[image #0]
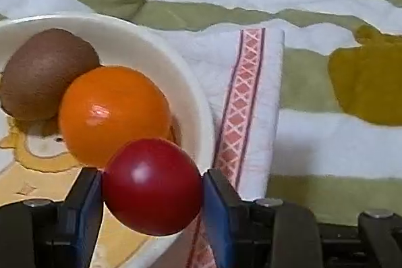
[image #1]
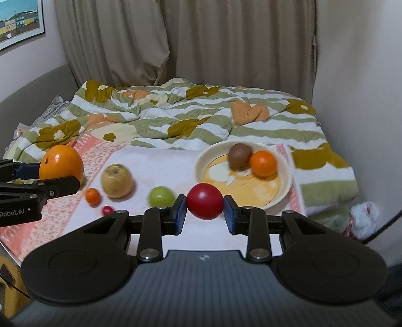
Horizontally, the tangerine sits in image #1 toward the right.
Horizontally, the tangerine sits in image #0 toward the left.
